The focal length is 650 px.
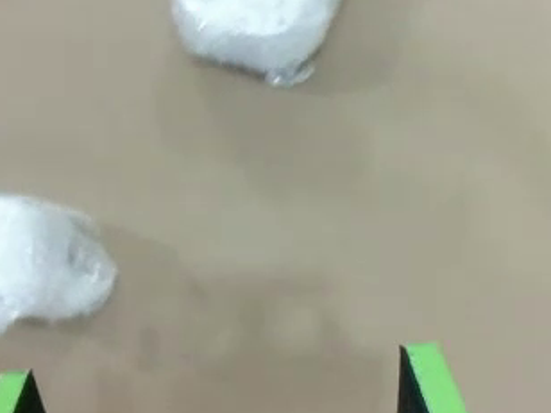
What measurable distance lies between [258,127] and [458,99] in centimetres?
12.5

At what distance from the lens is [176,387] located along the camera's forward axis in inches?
14.30

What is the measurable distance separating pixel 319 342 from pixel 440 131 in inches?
5.71

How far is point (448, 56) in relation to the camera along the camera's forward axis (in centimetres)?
39.2

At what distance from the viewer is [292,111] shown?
38.8cm

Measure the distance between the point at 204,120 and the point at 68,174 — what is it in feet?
0.295

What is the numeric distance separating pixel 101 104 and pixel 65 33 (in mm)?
58

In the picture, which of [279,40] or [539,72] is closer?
[279,40]

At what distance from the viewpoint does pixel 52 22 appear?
0.400 meters

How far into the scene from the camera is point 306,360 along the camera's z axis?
1.198 feet

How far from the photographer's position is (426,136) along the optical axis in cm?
38.5

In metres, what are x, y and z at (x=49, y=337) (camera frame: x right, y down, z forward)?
(-0.135, 0.079, 0.368)

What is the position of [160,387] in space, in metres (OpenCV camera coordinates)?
(-0.066, 0.105, 0.363)

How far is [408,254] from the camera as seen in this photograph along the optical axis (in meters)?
0.374

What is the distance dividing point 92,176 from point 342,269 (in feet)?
0.524

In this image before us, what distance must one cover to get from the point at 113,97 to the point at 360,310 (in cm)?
19.7

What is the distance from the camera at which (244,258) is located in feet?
1.230

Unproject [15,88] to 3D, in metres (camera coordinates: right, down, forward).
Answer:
(-0.168, -0.077, 0.393)

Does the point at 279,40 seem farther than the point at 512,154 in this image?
No

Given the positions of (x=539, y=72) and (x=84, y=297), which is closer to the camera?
(x=84, y=297)

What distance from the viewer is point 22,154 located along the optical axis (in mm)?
386
